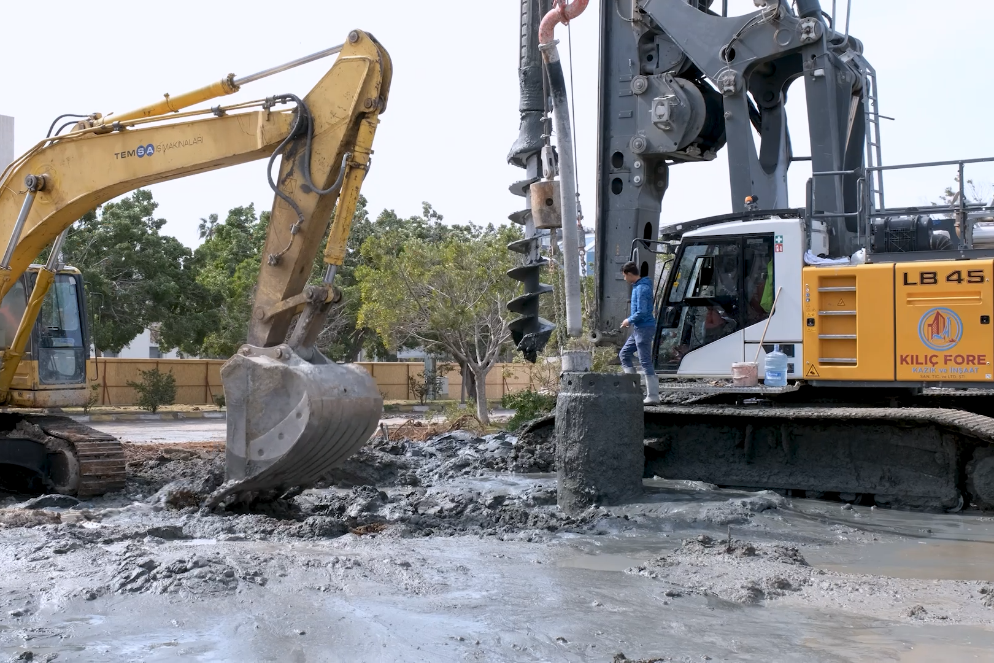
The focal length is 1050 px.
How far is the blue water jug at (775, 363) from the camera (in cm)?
1022.7
